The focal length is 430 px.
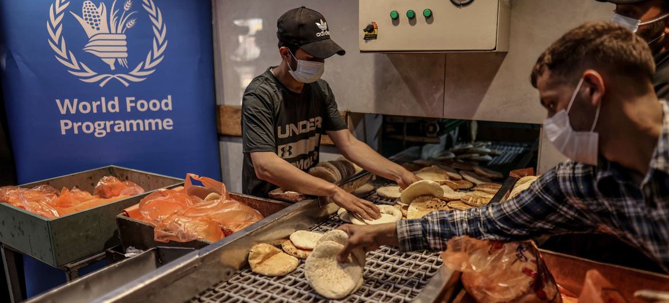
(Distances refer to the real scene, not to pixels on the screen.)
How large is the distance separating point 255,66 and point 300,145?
55.6 inches

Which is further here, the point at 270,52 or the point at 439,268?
the point at 270,52

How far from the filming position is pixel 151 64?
344 centimetres

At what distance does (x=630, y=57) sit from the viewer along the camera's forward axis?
3.33 ft

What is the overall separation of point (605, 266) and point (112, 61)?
331 cm

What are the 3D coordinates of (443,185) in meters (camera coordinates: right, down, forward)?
(0.66, 0.20, 2.60)

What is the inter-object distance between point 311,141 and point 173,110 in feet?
5.01

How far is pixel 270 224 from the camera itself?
1.78 m

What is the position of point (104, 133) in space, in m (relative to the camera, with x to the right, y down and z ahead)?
(-1.73, -0.14, 3.28)

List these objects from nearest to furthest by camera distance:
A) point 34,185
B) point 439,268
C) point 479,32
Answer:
point 439,268 → point 479,32 → point 34,185

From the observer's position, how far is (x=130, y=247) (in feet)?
6.70

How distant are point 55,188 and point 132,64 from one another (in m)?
1.07

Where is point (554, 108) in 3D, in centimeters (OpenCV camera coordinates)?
(58, -11, 115)

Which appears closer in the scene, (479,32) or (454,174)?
(479,32)

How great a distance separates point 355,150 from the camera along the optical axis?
269 cm

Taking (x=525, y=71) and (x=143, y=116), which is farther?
(x=143, y=116)

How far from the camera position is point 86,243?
2287 mm

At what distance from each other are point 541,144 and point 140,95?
293cm

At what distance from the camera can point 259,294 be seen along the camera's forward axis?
1.43 meters

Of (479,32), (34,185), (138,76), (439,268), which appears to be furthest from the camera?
(138,76)

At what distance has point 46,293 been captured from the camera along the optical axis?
1269mm

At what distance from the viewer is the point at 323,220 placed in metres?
2.12

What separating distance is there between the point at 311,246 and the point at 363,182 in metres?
0.94
